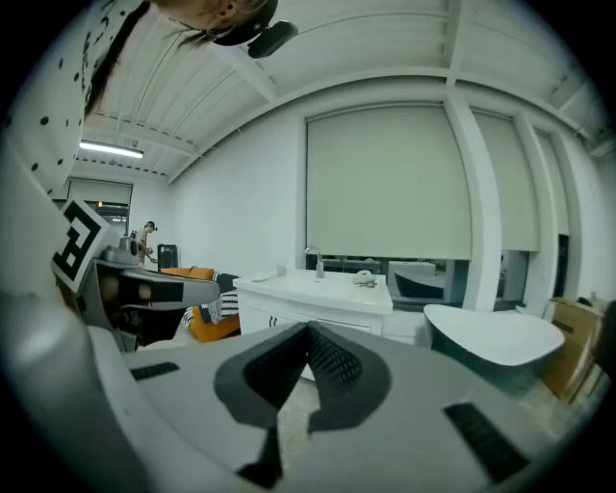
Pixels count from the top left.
- Is it the orange sofa near (x=207, y=323) or the cabinet near (x=314, y=296) that's farther from the camera? Return JSON.
- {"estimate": "orange sofa"}
- Compare the depth of point (x=239, y=190) and point (x=378, y=189). Which is farther? Return JSON.
- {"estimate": "point (x=239, y=190)"}
- The orange sofa near (x=207, y=323) is how far from the cabinet near (x=314, y=296)? I need it in inches. Return JSON.
- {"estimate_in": 40.1}
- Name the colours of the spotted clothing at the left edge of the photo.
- White with black spots
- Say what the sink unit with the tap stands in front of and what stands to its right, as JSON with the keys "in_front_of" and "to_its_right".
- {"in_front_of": "a window with a blind", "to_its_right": "a bathtub"}
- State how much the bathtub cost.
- The photo can't show what the bathtub cost.
